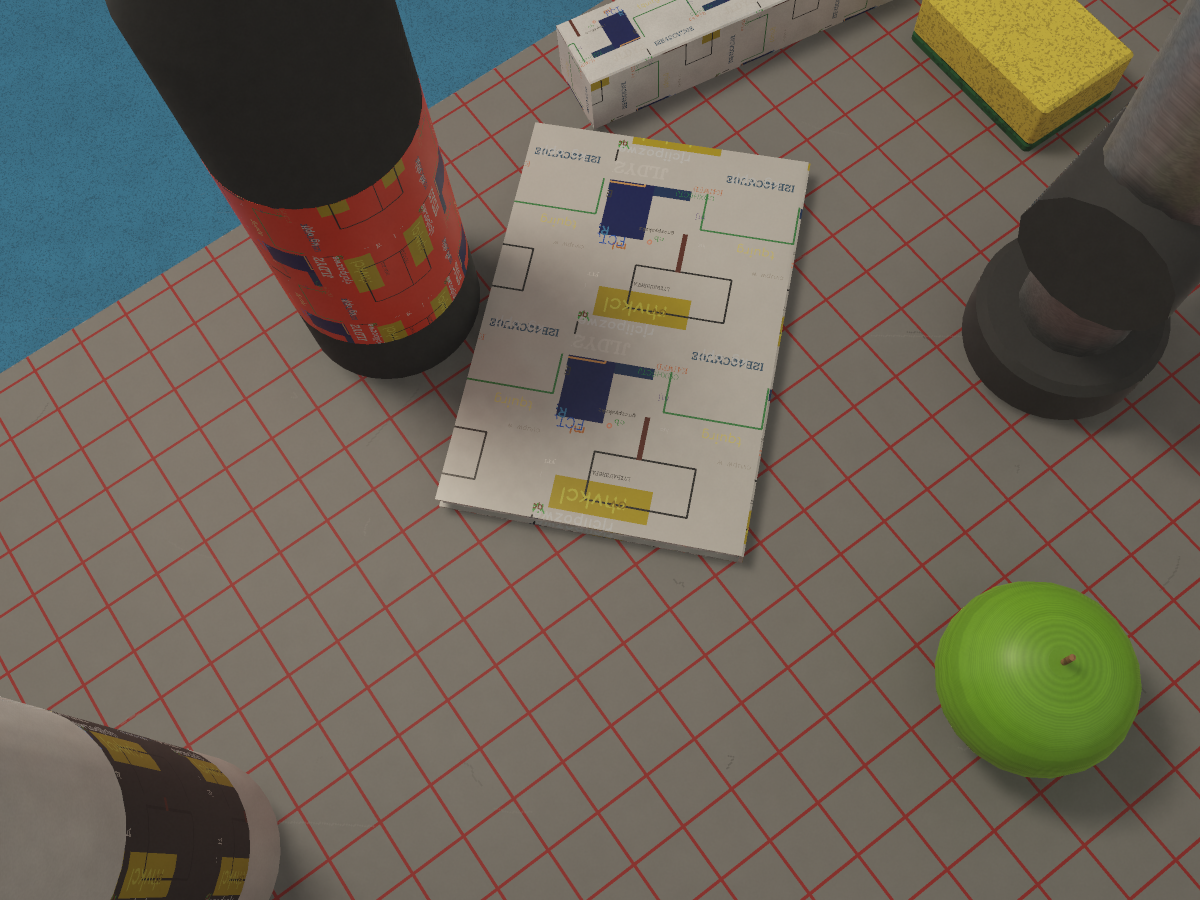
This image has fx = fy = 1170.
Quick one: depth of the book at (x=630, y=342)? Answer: roughly 56.3 centimeters
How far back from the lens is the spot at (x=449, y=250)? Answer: roughly 51.5 centimeters
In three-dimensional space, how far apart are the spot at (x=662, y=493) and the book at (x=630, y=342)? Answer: roughly 7.8 centimeters
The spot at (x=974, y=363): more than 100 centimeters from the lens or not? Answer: no
